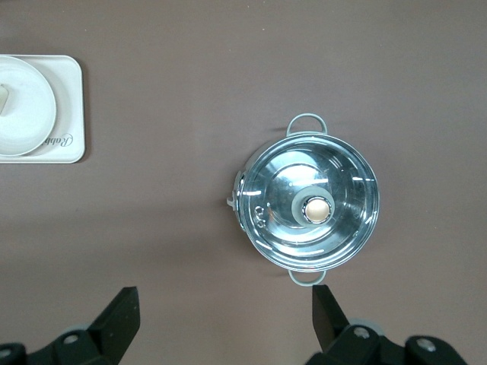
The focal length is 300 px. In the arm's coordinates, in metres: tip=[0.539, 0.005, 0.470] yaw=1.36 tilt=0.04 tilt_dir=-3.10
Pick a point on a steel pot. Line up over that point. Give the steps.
Steel pot: pixel (303, 201)
Where the gripper would land: (239, 202)
Gap right in the picture ≈ 0.101 m
Gap up in the picture ≈ 0.008 m
Picture right, in the arm's axes = (cos(yaw), sin(yaw)) = (cos(1.36), sin(1.36)) = (0.209, 0.978)
Picture up, in the arm's axes = (-sin(yaw), cos(yaw)) = (-0.978, 0.209)
Move = gap right * picture right + gap up * picture up = 0.101 * (0.209, 0.978) + 0.008 * (-0.978, 0.209) = (0.013, 0.100) m
Goal = tip + move = (0.539, 0.005) + (0.013, 0.100) = (0.552, 0.105) m
Length of the move = sqrt(0.013^2 + 0.100^2) = 0.101 m
Already lined up (within 0.02 m)? 0.101 >= 0.02, so no
